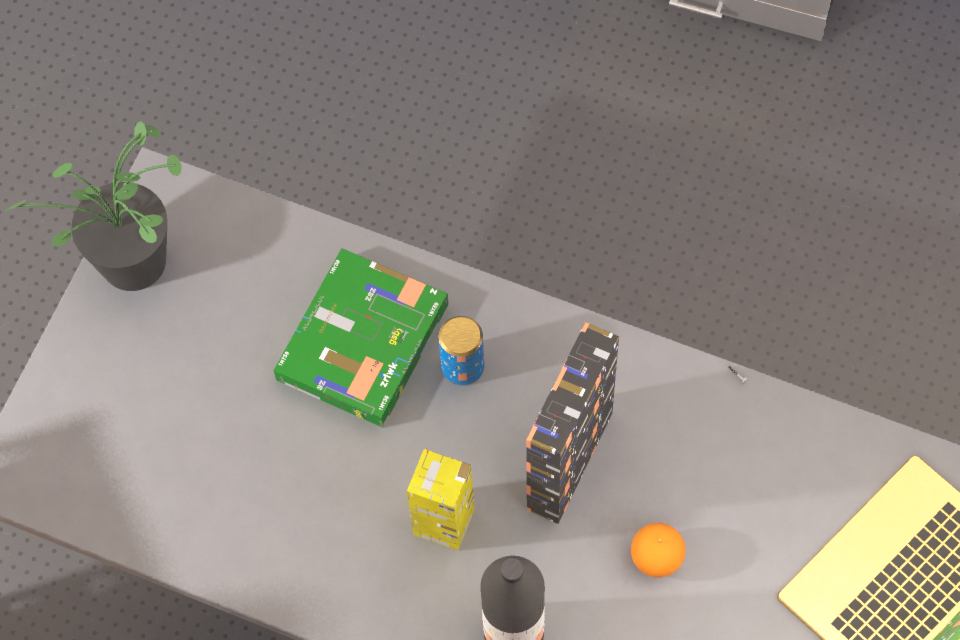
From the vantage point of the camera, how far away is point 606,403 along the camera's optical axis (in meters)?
3.283

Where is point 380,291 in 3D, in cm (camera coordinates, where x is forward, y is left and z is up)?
(344.0, 15.3, 4.4)

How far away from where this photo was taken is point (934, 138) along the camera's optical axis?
4.315 meters

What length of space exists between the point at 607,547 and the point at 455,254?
1063 millimetres

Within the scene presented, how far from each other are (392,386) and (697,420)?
465 mm

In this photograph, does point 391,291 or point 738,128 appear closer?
point 391,291

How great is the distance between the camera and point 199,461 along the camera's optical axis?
3378 mm

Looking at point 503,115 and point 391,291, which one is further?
point 503,115

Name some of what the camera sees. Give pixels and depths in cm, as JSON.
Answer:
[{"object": "can", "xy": [461, 350], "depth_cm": 331.0}, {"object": "bottle", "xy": [513, 600], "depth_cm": 300.8}]

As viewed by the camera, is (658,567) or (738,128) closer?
(658,567)

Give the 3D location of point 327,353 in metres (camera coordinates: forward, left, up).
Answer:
(3.400, 0.232, -0.051)

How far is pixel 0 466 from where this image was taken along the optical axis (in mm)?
3382

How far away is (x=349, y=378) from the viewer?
338.3 cm

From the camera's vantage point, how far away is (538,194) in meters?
4.285

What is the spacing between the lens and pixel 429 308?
3427mm

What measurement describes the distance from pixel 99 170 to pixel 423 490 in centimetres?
145.4

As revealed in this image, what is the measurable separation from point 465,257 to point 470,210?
100 millimetres

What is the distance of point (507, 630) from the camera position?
308.9 cm
